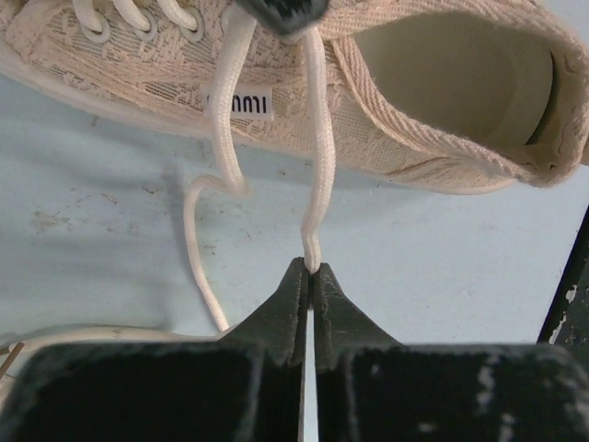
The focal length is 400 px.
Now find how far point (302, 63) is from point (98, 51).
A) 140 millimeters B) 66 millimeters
B
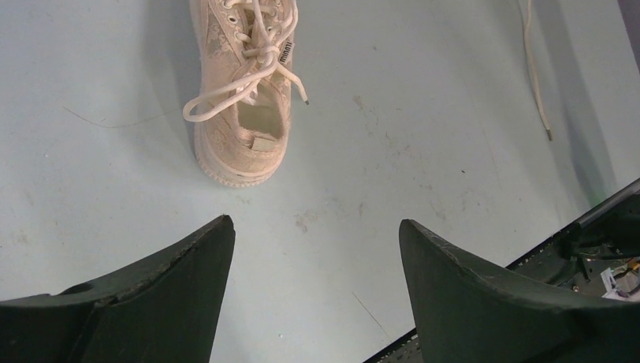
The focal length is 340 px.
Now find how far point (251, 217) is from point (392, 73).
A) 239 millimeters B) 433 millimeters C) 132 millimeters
A
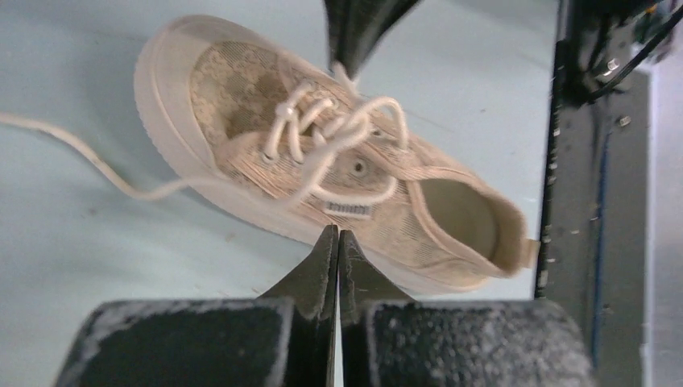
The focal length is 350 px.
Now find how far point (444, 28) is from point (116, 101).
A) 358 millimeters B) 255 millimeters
B
